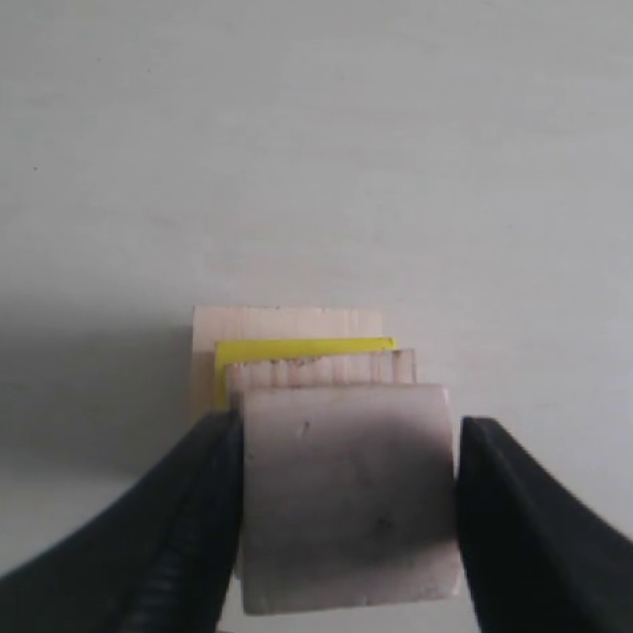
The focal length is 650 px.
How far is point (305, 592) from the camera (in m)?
0.065
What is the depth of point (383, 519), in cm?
8.2
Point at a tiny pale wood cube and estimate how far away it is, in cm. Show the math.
Location: (333, 442)
Opposite edges: (245, 502), (452, 493)
Size in the image = sqrt((452 - 245)**2 + (502 - 493)**2) = 207 px
Physical size ~ 3.5 cm
Depth = focal length * physical size / size in the image = 650 * 3.5 / 207 = 11.0 cm
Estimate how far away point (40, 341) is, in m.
0.331
